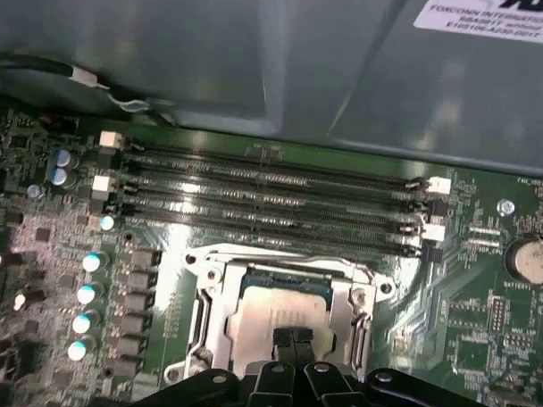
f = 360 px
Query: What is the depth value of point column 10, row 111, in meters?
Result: 0.176 m
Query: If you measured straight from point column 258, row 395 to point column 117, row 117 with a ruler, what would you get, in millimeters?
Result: 144 mm
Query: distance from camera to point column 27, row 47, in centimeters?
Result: 11.4 cm
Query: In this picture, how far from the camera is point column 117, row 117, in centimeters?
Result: 17.4 cm
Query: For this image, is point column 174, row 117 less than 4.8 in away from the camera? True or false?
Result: false
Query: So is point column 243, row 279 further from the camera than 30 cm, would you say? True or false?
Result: false
